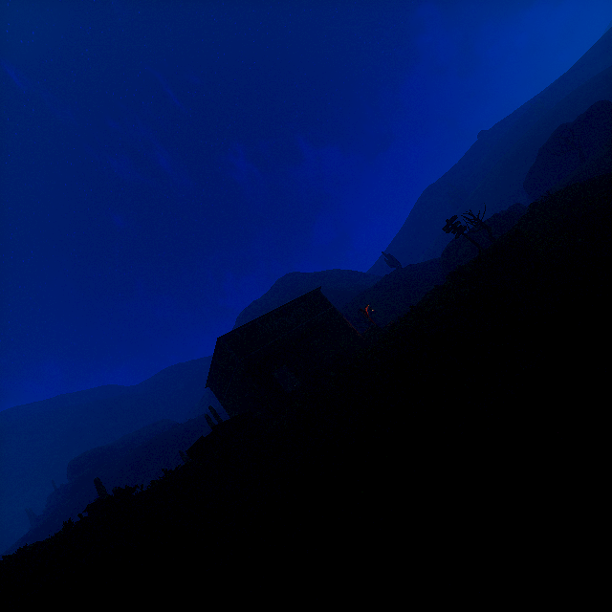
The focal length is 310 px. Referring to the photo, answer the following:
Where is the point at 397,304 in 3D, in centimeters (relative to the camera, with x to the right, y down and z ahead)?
(1191, -19, 3991)

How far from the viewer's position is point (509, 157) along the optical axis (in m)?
58.7

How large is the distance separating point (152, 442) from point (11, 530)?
40690mm

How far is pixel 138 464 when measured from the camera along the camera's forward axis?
4203cm

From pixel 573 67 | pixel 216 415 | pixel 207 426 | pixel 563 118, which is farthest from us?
pixel 573 67

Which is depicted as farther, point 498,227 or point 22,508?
point 22,508

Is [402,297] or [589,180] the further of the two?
[402,297]

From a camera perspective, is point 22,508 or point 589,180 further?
point 22,508

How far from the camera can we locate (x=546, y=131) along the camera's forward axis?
53.5 m

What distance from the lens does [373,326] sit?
26.9m

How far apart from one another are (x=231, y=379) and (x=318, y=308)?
8994 mm

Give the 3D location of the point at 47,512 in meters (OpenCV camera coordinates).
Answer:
(-40.05, 31.90, 47.38)

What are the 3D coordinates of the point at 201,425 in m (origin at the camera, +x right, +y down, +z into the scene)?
(-16.32, 18.55, 47.69)

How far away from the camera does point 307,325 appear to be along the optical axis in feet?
79.7

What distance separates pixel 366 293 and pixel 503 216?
18366 millimetres

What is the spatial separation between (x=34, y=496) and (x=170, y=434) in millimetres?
42840

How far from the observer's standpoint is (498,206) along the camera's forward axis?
192ft

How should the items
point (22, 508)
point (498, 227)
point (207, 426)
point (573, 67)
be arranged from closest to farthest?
1. point (498, 227)
2. point (207, 426)
3. point (22, 508)
4. point (573, 67)

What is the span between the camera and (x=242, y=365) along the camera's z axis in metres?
20.3

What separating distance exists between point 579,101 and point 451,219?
2139 inches

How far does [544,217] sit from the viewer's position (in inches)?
618

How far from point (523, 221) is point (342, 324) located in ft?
45.9

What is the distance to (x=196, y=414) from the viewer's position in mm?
69188
